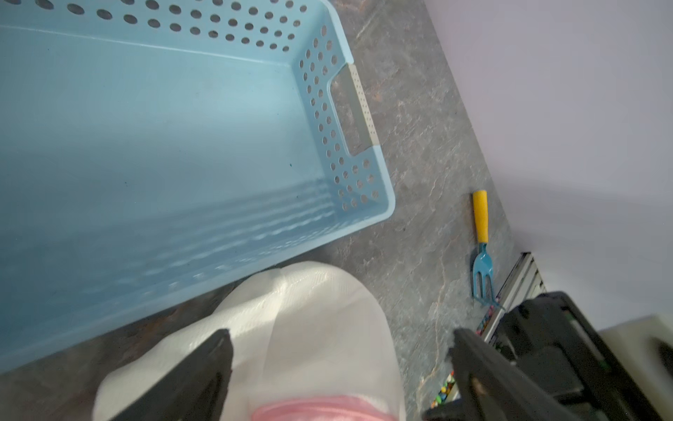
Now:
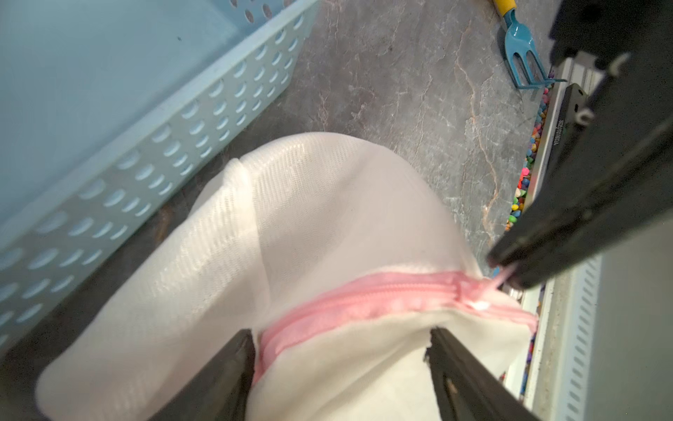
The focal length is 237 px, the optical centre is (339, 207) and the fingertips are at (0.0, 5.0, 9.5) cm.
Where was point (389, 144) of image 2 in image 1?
[377, 294]
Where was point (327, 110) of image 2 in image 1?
[350, 250]
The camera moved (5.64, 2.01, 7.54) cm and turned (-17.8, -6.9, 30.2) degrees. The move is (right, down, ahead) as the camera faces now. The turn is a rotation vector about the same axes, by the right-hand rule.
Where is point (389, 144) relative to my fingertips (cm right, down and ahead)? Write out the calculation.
Same point in image 1: (377, 294)
Lens distortion: small, but non-square pixels can throw off triangulation
Depth by eye ~ 22.2 cm
Right of the camera ~ 4.7 cm
Down from the camera ~ -5.5 cm
Offset = (right, down, depth) - fingertips = (4.7, -5.5, 22.2) - (0.0, 5.0, 9.5) = (4.7, -10.5, 12.7) cm
Between the fingers? no
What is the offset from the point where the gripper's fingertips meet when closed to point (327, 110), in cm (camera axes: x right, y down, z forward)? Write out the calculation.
Same point in image 1: (350, 250)
Lens distortion: small
Without the rotation = (350, 250) rotated by (17.8, 6.9, -30.2) degrees = (379, 160)
Shift in x = 379 - 327 = 52 px
Pixels from centre = 379 - 339 = 40 px
Depth = (focal length * move right - pixels from centre * move ahead) / shift = (237 * 5.64 - 40 * 7.54) / 52 = (1336.68 - 301.6) / 52 = 1035.08 / 52 = 19.9 cm
Right of the camera ~ -1.0 cm
Down from the camera ~ -7.7 cm
Offset = (right, down, depth) - fingertips = (-1.0, -7.7, 19.9) - (0.0, 5.0, 9.5) = (-1.0, -12.7, 10.4) cm
Between the fingers? no
